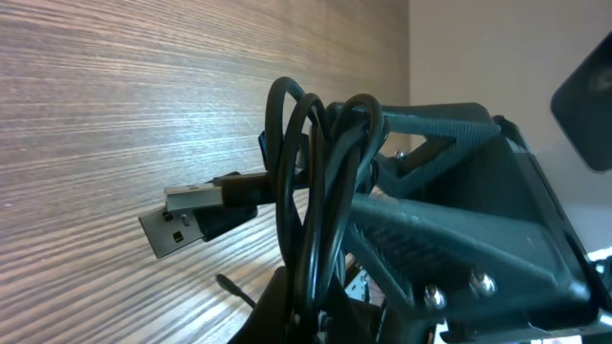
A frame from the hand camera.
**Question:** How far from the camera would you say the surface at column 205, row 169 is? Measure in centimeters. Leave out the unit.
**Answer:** 28.9

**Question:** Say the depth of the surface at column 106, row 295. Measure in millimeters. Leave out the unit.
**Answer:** 220

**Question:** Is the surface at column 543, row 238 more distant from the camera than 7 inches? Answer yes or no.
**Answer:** No.

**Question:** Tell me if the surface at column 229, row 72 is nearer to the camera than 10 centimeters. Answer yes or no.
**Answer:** No.

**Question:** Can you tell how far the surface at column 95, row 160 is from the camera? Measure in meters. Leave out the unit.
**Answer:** 0.211

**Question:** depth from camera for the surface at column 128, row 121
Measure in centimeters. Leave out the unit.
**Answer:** 22.8

